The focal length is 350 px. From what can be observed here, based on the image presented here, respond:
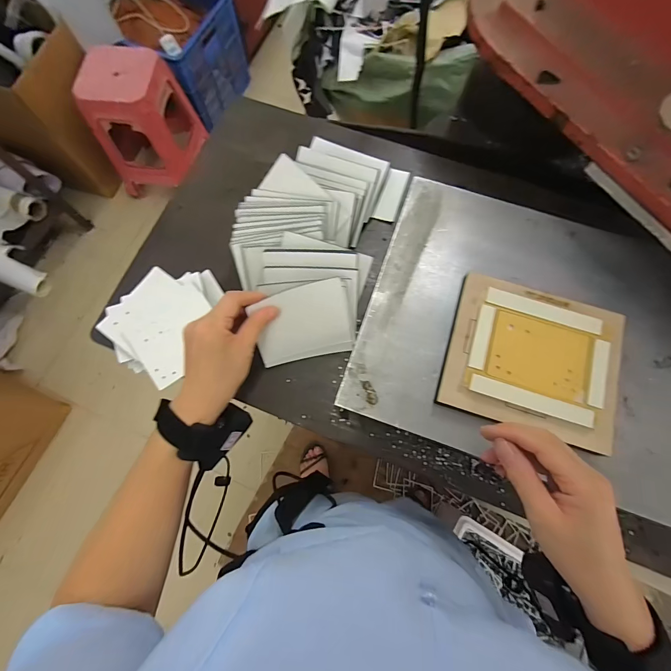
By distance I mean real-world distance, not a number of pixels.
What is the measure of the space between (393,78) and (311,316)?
0.779 m

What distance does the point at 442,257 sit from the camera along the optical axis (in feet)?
1.412

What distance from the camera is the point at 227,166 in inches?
19.65

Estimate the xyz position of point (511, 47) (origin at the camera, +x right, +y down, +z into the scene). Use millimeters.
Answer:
(198, -325, 390)

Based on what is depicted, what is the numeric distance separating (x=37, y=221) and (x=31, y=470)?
3.230ft

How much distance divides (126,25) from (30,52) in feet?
1.540

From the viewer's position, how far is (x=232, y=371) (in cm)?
33.7

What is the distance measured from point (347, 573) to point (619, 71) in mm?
561

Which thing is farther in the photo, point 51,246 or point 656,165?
point 51,246

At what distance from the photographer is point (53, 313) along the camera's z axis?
1.499 metres

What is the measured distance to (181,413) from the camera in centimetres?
32.3

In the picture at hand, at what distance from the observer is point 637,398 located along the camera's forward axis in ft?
1.265

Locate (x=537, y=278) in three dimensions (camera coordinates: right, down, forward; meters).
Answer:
(0.247, -0.069, 0.423)

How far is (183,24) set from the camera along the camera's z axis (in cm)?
150.6

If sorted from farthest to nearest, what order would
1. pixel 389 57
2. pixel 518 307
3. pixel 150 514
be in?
pixel 389 57, pixel 518 307, pixel 150 514

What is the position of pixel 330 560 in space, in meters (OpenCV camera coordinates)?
(-0.004, 0.168, 0.258)

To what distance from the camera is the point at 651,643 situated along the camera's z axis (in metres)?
0.240

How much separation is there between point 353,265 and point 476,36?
12.19 inches

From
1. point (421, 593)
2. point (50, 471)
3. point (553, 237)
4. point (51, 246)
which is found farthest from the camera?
point (51, 246)

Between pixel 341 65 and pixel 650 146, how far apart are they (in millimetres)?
744

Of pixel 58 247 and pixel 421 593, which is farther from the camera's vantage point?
pixel 58 247

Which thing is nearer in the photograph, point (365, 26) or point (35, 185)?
point (365, 26)

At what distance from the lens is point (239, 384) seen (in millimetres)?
349
